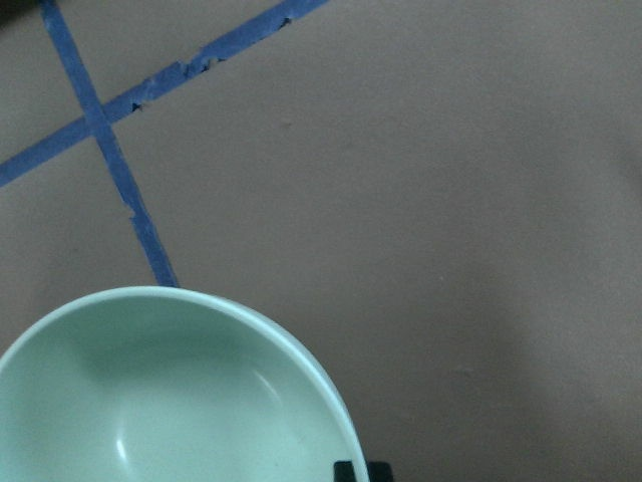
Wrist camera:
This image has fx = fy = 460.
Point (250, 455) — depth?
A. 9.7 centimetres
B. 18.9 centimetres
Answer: B.
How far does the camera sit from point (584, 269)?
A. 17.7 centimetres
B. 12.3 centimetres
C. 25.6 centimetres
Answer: A.
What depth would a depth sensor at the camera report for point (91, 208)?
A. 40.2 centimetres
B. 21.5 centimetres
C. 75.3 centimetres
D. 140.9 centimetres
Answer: B.
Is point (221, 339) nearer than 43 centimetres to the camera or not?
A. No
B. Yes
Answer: B.
